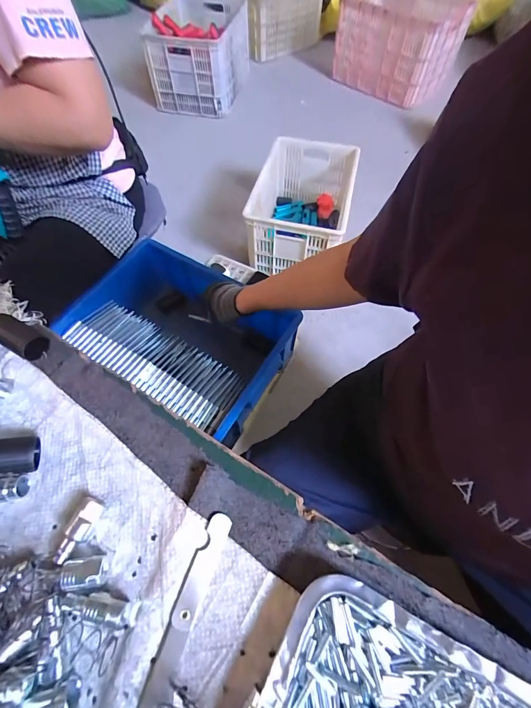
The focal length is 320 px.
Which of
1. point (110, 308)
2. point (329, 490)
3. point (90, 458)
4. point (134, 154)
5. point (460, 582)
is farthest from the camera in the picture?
point (134, 154)

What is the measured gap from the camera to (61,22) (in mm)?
454

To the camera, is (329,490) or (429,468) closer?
(429,468)

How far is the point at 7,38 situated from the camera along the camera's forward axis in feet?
1.390

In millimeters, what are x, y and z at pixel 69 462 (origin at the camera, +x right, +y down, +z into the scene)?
(-199, 110, 321)

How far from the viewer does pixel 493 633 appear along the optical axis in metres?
0.254

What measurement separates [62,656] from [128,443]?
0.164m

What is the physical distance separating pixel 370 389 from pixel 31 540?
454 millimetres

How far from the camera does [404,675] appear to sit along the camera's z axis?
231mm

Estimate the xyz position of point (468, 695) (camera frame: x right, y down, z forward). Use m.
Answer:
(0.144, 0.243, 0.225)

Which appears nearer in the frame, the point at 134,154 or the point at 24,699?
the point at 24,699

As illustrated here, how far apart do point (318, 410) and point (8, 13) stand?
27.16 inches

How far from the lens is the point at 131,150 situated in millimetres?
809

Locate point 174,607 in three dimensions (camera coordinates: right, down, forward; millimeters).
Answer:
(-76, 210, 263)

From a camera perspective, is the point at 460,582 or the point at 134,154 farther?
the point at 134,154

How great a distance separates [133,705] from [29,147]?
72.3cm

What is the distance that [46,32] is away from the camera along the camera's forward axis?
0.440 meters

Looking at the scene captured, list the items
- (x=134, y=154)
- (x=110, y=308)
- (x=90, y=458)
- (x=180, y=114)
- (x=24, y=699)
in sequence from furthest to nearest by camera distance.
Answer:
(x=180, y=114), (x=134, y=154), (x=110, y=308), (x=90, y=458), (x=24, y=699)

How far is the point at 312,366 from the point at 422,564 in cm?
59.3

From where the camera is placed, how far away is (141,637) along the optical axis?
0.251 metres

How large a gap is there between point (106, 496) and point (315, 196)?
1.386 meters

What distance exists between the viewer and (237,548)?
0.283 metres

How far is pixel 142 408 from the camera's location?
347mm
